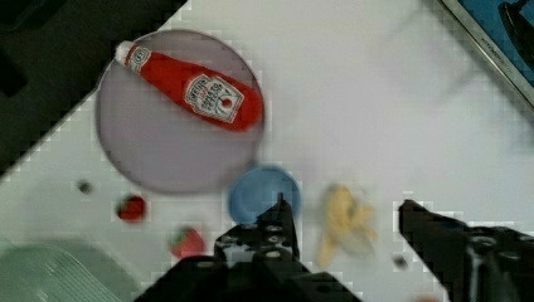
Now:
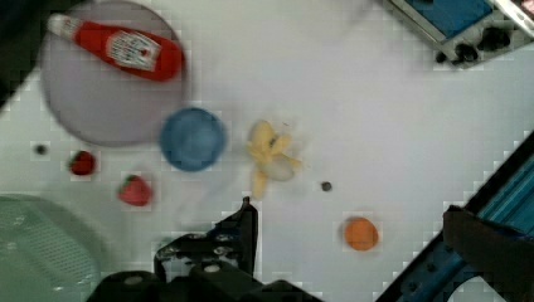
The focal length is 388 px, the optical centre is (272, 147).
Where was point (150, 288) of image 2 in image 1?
on the gripper
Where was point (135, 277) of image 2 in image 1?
on the gripper
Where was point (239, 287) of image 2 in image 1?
on the gripper
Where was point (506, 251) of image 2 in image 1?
on the gripper
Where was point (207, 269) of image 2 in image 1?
on the gripper
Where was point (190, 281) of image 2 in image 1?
on the gripper
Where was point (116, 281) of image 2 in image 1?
on the gripper
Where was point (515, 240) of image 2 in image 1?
on the gripper
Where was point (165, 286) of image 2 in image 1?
on the gripper
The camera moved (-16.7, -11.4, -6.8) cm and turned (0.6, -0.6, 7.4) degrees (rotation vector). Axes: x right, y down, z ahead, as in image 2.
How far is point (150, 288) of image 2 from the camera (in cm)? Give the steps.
In image 1: it moves with the camera, so can't triangulate
Depth: about 9.3 cm
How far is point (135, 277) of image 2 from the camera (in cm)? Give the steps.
In image 1: it moves with the camera, so can't triangulate
Depth: about 9.6 cm
